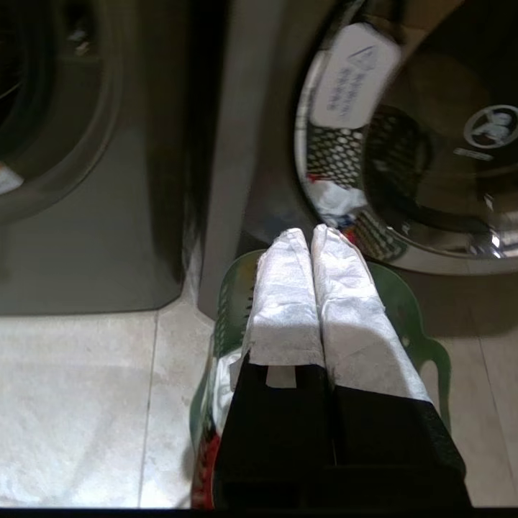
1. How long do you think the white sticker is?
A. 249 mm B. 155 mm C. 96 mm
C
